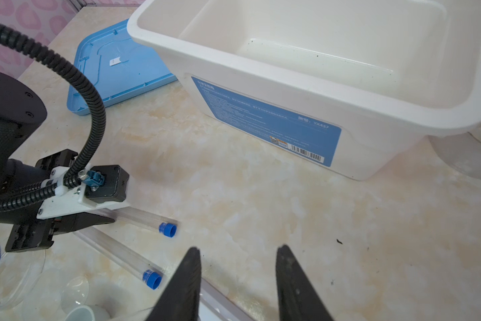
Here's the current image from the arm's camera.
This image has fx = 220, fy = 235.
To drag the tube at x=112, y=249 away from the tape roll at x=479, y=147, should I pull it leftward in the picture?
yes

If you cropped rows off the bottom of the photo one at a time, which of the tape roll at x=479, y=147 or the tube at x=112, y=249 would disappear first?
the tube

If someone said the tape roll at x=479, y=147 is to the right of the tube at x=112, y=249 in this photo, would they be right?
yes

